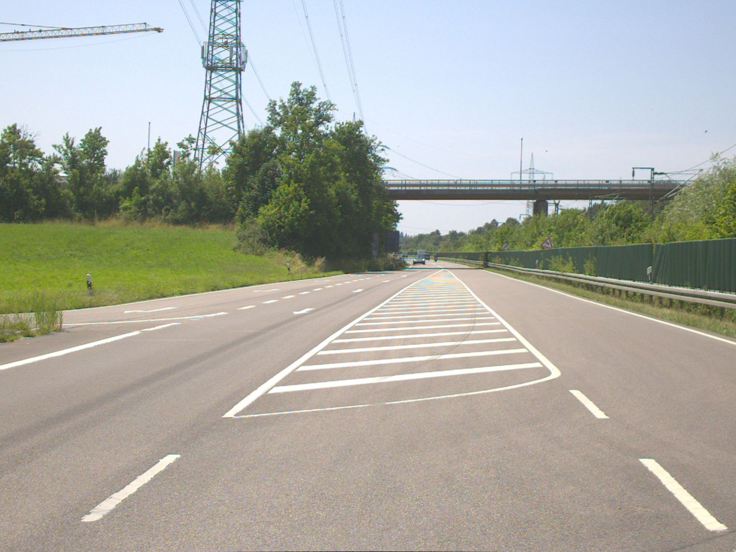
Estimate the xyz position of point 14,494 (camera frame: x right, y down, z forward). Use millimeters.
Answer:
(-2271, 1393, 10103)

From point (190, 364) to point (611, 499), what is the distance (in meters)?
12.3

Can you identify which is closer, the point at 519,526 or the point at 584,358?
the point at 519,526

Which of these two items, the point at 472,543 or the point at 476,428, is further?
the point at 476,428

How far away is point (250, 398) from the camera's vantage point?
54.7 feet

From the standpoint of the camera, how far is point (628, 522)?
913 cm

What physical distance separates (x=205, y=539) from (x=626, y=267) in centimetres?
5110

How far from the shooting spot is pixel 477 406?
52.0ft

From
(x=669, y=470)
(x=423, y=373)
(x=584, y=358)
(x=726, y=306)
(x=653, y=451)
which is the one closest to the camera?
(x=669, y=470)

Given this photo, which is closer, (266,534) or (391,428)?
(266,534)

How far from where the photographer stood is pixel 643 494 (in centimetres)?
1013

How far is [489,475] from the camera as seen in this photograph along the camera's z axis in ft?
36.3

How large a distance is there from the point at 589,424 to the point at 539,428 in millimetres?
572

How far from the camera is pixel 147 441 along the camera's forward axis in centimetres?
1283

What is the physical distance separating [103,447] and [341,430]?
89.3 inches

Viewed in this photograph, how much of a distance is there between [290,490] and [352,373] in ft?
32.5

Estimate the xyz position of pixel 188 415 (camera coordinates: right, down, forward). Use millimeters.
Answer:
(-1713, 1323, 15067)

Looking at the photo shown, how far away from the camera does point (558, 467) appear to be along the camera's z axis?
1124 centimetres

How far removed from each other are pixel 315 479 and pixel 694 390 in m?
8.07

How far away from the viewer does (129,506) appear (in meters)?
9.56

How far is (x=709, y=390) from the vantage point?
58.8 ft

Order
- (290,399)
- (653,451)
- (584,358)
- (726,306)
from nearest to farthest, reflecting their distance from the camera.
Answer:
1. (653,451)
2. (290,399)
3. (584,358)
4. (726,306)

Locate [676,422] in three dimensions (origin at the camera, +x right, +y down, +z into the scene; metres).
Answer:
(2.84, 1.34, 14.55)
